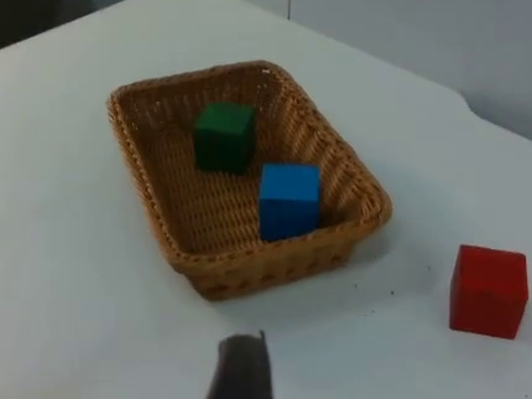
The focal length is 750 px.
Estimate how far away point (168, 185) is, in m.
0.74
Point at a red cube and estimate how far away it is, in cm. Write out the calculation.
Location: (488, 289)
Opposite edges: (483, 334), (496, 251)
Size in the image = √((496 − 483)² + (334 − 251)²) = 84 px
Physical size ≈ 6.5 cm
Depth = focal length × physical size / size in the image = 750 × 6.5 / 84 = 58.0 cm
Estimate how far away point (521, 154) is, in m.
0.77
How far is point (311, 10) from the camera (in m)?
0.99
